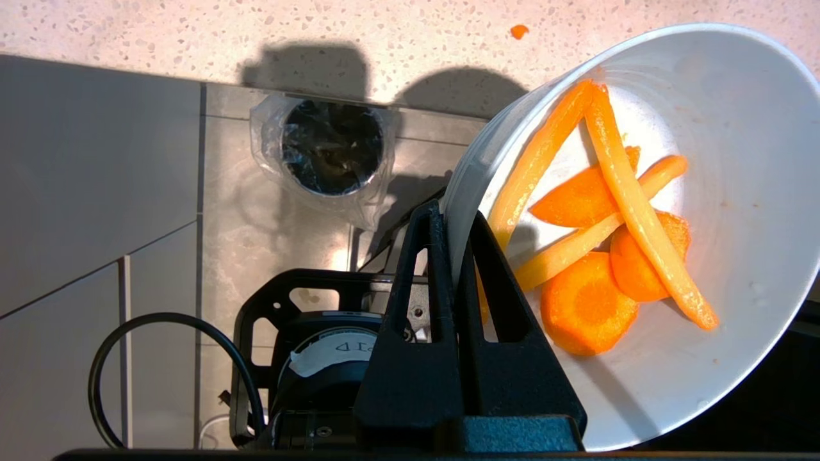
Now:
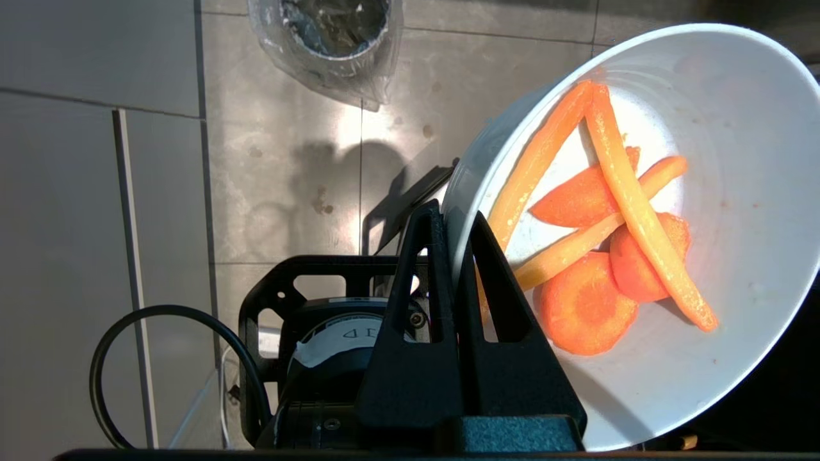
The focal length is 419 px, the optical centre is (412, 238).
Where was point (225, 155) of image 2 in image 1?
[219, 246]
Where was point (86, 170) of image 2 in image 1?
[90, 332]
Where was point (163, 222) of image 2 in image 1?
[155, 338]
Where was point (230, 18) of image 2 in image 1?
[232, 122]
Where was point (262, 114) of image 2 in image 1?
[257, 210]
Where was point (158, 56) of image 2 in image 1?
[163, 187]
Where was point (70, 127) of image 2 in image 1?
[80, 301]
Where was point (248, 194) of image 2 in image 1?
[238, 282]
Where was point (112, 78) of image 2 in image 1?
[120, 234]
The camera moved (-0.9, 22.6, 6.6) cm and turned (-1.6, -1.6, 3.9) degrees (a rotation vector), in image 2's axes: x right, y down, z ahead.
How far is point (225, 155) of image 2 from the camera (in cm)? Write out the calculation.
Same point in image 1: (219, 246)
Lens distortion: small
With the camera's turn undone = (219, 246) rotated by (1.6, 1.6, -3.9) degrees = (234, 247)
Disparity in y = 247 − 155 = 92 px
Pixels from centre = 247 − 238 = 9 px
Depth = (focal length × move down − pixels from centre × move ahead) / disparity = (419 × 22.6 − 9 × 6.6) / 92 = (9469.4 − 59.4) / 92 = 9410 / 92 = 102.3 cm
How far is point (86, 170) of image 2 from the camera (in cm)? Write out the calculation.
Same point in image 1: (90, 332)
Lens distortion: small
With the camera's turn undone = (90, 332) rotated by (1.6, 1.6, -3.9) degrees = (117, 339)
Disparity in y = 339 − 170 = 169 px
Pixels from centre = 339 − 238 = 101 px
Depth = (focal length × move down − pixels from centre × move ahead) / disparity = (419 × 22.6 − 101 × 6.6) / 169 = (9469.4 − 666.6) / 169 = 8802.8 / 169 = 52.1 cm
